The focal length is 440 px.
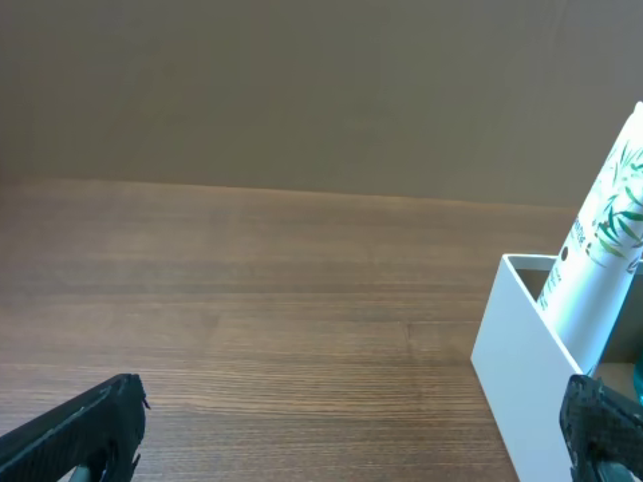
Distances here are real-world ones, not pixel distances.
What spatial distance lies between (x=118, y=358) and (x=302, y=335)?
138 millimetres

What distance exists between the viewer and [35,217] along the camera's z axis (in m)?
0.522

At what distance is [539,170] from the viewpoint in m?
0.599

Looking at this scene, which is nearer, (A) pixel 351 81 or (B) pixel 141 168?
(A) pixel 351 81

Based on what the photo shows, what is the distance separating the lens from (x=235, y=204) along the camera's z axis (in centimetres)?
57.5

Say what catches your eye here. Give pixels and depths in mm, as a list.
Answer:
- tube (614, 221): 202 mm

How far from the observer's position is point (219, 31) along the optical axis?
1.712 feet

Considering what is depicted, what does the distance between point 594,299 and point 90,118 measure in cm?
59.8

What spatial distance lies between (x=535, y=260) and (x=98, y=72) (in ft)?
1.766

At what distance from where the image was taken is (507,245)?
0.512 metres

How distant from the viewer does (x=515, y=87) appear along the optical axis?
21.34 inches

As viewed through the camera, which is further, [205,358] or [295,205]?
[295,205]

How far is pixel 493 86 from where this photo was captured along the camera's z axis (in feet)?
1.781

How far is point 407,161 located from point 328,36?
0.624 ft

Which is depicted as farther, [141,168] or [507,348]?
[141,168]

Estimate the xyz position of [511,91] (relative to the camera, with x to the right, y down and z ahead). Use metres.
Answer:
(0.247, -0.194, 0.545)

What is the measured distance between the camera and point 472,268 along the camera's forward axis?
46.6cm

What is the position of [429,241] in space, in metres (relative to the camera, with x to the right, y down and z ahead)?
(0.130, 0.001, 0.513)
